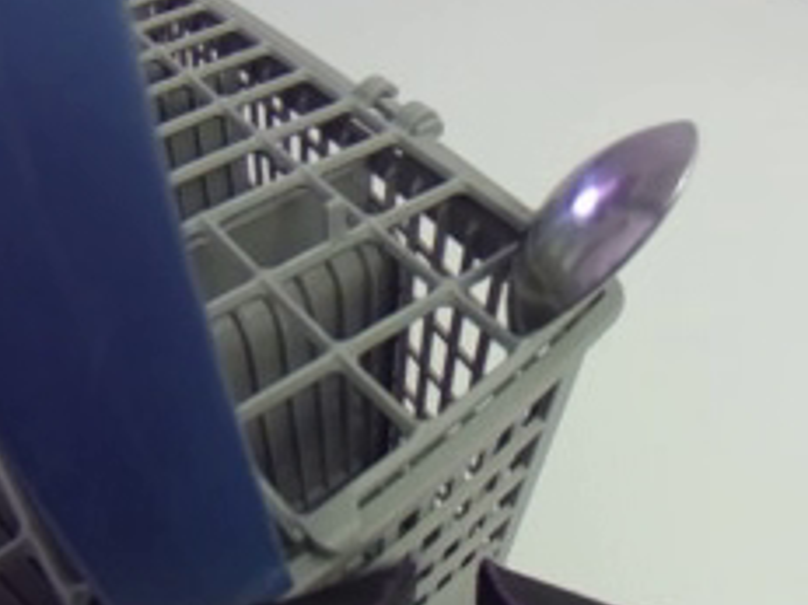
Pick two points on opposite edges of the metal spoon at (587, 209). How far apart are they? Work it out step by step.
Physical size ≈ 1.7 cm
Edges: (562, 186), (634, 252)
Size in pixels = √((634 - 562)² + (252 - 186)²) = 98 px
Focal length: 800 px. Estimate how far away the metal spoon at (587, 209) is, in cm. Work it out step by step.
Depth = focal length × physical size / size in pixels = 800 × 1.7 / 98 = 13.9 cm
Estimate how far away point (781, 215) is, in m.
0.33
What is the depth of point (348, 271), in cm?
15.0
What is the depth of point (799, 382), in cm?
26.7
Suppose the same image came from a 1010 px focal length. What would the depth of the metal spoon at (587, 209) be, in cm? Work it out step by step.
Depth = focal length × physical size / size in pixels = 1010 × 1.7 / 98 = 17.5 cm
